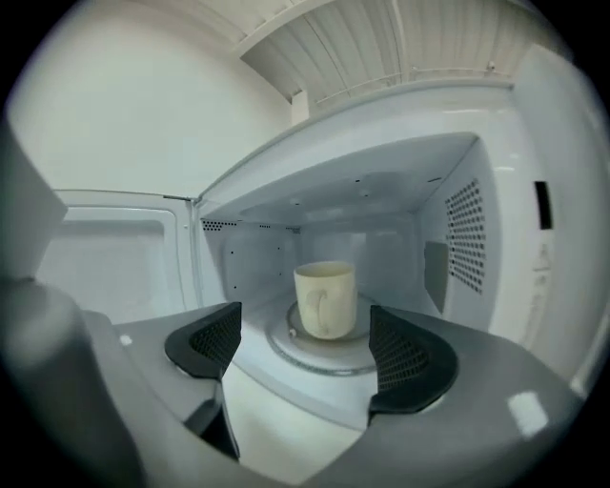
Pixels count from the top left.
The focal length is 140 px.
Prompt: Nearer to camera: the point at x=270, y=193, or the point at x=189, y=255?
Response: point at x=270, y=193

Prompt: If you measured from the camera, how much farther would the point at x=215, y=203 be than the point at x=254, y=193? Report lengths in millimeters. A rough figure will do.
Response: 28

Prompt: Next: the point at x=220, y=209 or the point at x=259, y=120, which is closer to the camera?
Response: point at x=220, y=209

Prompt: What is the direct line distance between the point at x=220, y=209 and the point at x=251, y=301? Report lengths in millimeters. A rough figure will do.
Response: 174

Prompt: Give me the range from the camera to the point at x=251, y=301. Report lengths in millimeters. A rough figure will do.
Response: 237

